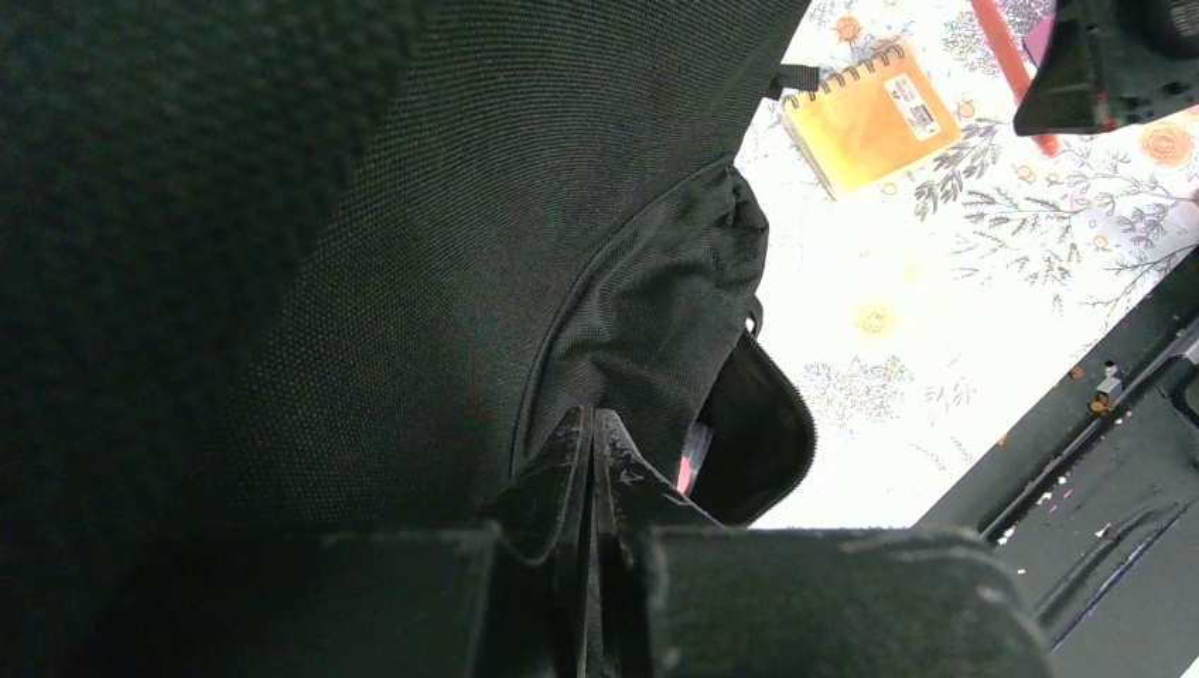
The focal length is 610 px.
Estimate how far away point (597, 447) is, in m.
0.115
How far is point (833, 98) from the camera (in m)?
0.433
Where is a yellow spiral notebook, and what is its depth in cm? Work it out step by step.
Location: (871, 123)
Endpoints: (844, 70), (895, 171)
Apparent size = sqrt((895 - 844)^2 + (171 - 70)^2) = 113 px
Physical size ≈ 8.3 cm
Depth = focal length * physical size / apparent size = 610 * 8.3 / 113 = 44.8 cm
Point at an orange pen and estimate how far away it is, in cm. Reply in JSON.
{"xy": [1001, 41], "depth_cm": 45.3}
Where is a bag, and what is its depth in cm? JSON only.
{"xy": [310, 184], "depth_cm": 4.7}
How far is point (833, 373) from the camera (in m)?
0.398
